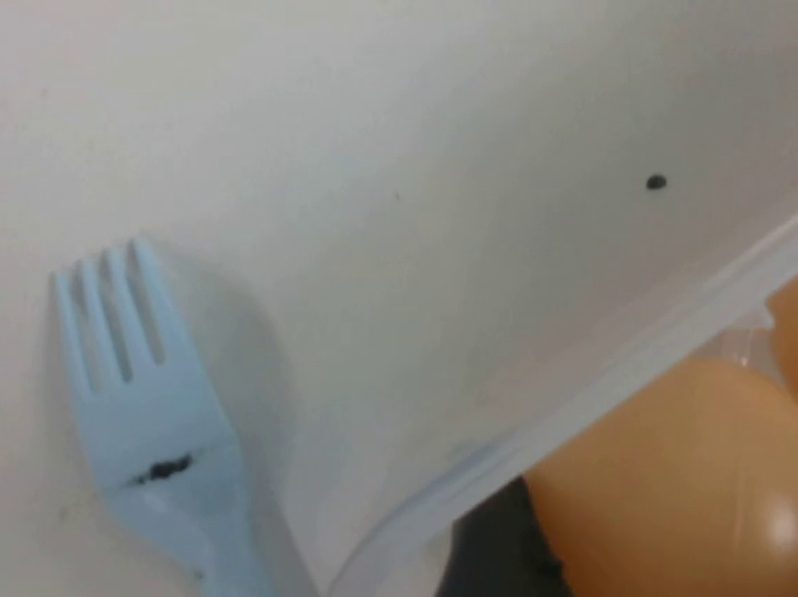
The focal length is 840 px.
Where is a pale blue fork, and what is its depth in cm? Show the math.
Position in the image: (159, 439)
Endpoints: (105, 500), (239, 442)
Size in the image = √((239 - 105)² + (500 - 442)²) = 146 px
Actual size ≈ 2.6 cm
Distance from the camera = focal length · actual size / size in the image = 840 · 2.6 / 146 = 15.0 cm
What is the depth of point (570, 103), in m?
0.14
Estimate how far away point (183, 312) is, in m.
0.15
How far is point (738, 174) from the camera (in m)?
0.14
